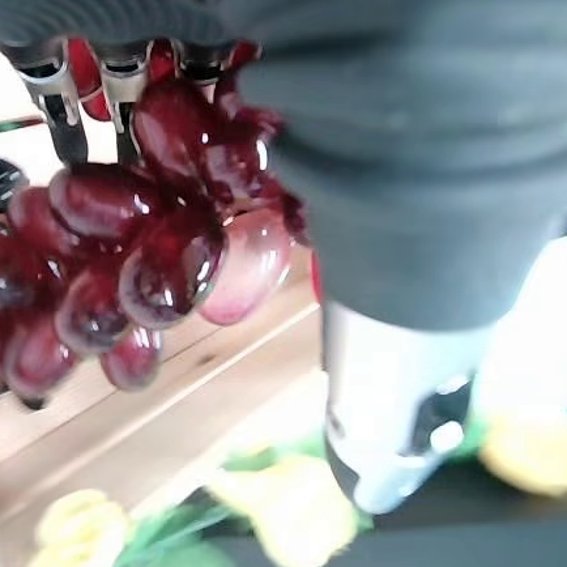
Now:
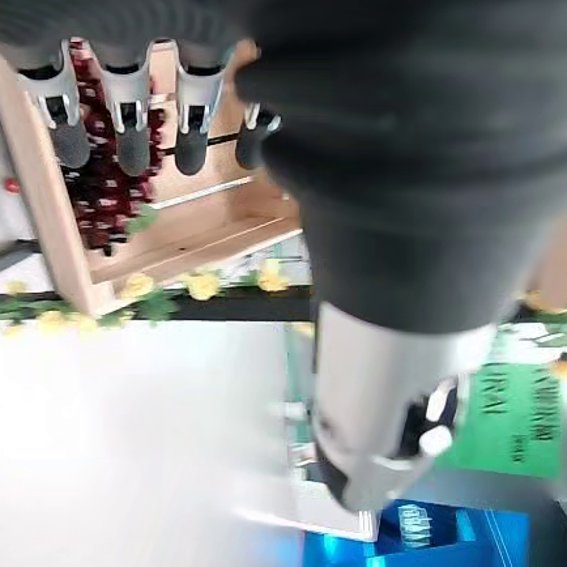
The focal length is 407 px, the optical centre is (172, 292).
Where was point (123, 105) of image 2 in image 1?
moved
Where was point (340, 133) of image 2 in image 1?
on the gripper
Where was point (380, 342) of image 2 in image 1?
on the gripper
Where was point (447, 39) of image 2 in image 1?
on the gripper
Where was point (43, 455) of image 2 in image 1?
out of view
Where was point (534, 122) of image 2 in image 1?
on the gripper
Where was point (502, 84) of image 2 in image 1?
on the gripper
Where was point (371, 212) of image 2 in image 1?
on the gripper
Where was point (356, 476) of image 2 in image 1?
on the gripper
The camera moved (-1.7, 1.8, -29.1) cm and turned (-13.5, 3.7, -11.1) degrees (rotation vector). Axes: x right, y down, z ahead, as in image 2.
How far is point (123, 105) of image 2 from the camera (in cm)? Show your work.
Same point in image 1: it moved, so can't triangulate
Depth: about 16.3 cm
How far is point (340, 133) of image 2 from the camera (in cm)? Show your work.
Same point in image 1: it moves with the camera, so can't triangulate
Depth: about 6.1 cm
